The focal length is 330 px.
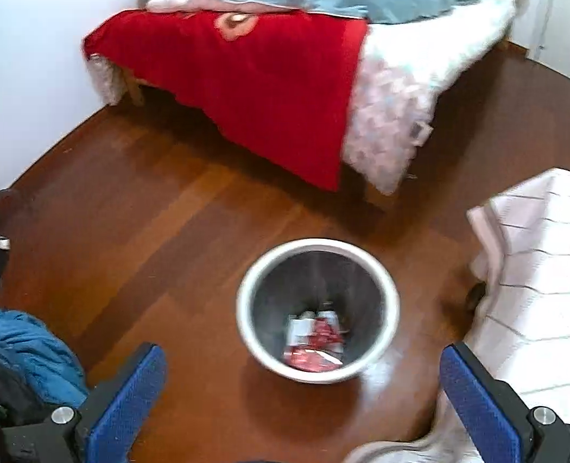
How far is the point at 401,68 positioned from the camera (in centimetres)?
57.7

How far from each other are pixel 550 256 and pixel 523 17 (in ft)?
7.819

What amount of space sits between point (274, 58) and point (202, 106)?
37.4 centimetres

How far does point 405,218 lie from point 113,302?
2.830 ft

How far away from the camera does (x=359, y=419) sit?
60.3 centimetres

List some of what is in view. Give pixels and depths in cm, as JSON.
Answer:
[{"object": "floor", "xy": [169, 232], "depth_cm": 96.3}, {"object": "bin", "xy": [317, 310], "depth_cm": 69.2}]

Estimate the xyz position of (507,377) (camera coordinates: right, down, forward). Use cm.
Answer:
(22.0, 14.3, 25.3)

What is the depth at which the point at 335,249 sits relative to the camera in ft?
1.841

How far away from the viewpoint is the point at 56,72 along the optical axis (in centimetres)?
114.5

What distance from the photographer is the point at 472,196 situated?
94.2 cm

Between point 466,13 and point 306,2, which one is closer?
point 306,2

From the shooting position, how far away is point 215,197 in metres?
1.033

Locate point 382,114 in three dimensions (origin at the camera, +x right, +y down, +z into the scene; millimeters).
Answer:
(199, -243, 636)

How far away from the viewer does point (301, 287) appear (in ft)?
2.091

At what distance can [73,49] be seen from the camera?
1.151m

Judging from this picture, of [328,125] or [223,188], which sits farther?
[223,188]

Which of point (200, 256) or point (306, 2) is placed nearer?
point (306, 2)

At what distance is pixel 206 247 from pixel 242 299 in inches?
17.28
